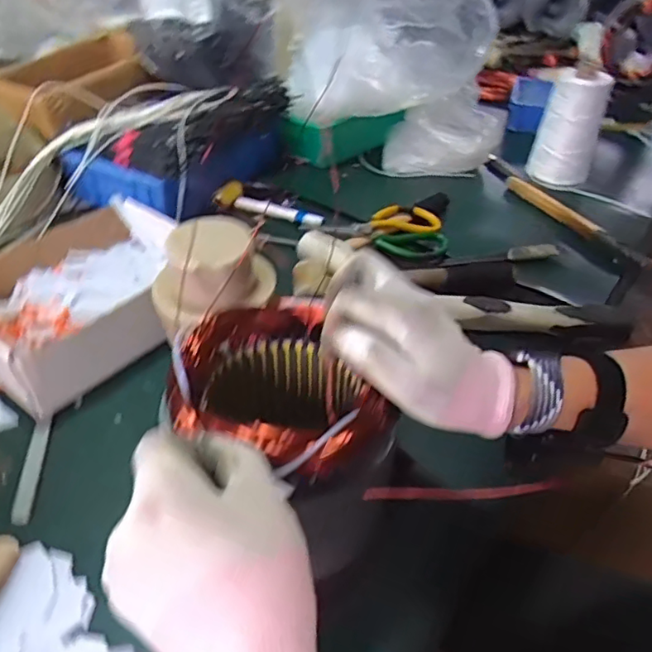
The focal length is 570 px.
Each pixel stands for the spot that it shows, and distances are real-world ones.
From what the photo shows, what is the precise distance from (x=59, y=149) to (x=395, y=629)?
0.744 meters

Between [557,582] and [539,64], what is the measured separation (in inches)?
51.46

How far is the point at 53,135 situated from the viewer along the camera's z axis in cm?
85.8

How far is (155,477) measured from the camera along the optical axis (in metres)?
0.252

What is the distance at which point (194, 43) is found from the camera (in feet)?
2.824

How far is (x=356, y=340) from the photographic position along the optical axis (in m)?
0.347

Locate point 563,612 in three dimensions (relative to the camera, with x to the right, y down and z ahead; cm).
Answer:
(21.2, 25.6, 50.5)

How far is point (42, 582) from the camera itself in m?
0.426

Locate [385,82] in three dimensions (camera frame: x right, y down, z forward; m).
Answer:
(0.089, -0.365, 0.861)

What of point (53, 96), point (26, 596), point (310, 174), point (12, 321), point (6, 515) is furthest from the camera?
point (310, 174)

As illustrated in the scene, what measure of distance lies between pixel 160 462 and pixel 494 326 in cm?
46.8

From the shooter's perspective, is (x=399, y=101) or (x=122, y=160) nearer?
(x=122, y=160)

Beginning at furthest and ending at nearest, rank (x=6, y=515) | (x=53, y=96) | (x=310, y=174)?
(x=310, y=174), (x=53, y=96), (x=6, y=515)

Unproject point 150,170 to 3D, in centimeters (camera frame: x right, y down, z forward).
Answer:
(-23.9, -21.2, 78.4)

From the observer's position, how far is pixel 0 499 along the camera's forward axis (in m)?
0.491

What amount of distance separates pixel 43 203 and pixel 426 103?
1.986 feet

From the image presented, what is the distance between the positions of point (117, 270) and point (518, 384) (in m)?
0.492

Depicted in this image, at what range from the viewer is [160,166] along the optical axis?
781mm

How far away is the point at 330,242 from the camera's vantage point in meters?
0.723

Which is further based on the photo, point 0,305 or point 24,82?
point 24,82

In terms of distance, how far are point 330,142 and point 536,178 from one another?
1.122 feet

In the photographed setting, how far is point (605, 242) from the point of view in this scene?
2.570 ft

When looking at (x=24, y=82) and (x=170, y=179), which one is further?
(x=24, y=82)
